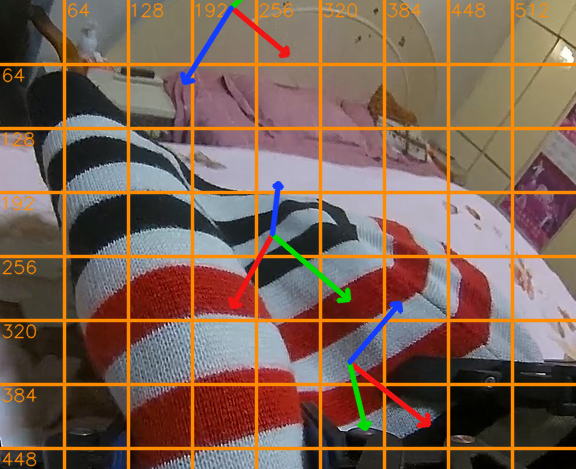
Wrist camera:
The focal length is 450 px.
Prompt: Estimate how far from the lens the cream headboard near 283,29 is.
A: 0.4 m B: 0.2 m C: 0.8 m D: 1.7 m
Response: D

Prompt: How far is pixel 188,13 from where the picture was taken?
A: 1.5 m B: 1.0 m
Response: A

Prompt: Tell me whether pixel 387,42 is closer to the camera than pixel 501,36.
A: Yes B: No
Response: A

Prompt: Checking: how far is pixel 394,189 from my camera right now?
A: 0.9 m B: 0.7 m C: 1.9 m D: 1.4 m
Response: B

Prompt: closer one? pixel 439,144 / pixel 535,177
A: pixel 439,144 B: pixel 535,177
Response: B

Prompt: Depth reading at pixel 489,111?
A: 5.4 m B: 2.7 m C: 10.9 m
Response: B

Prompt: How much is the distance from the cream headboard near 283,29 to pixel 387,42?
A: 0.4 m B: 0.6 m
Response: B

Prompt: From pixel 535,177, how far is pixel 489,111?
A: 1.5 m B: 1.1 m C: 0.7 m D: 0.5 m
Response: D

